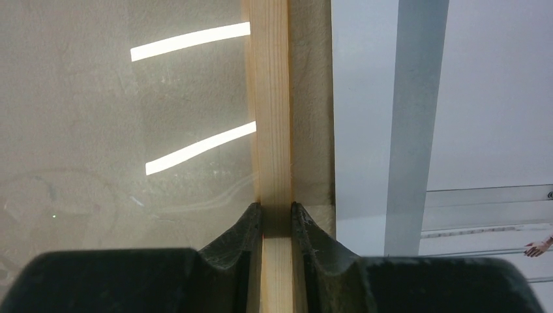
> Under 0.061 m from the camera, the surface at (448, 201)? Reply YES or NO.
NO
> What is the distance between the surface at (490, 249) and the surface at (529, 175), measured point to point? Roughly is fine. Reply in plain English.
About 0.05 m apart.
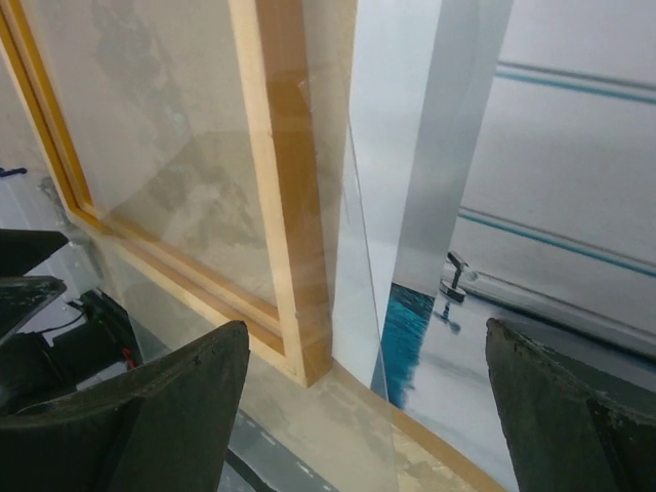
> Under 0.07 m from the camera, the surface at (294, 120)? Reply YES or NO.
NO
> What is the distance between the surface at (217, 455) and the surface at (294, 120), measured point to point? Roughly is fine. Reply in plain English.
About 0.12 m apart.
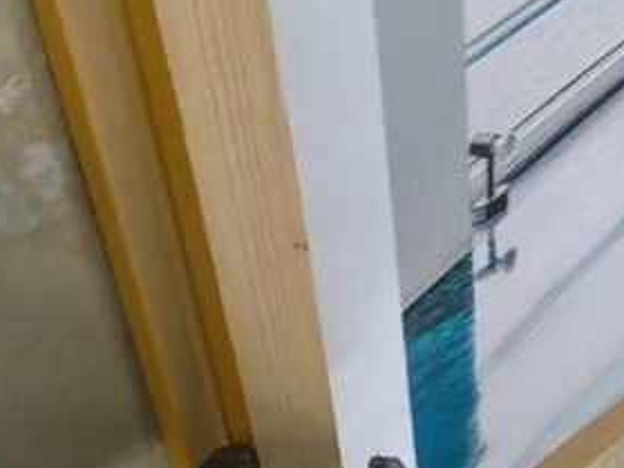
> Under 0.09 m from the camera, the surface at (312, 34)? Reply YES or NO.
NO
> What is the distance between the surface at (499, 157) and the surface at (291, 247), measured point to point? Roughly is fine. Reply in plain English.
About 0.05 m apart.
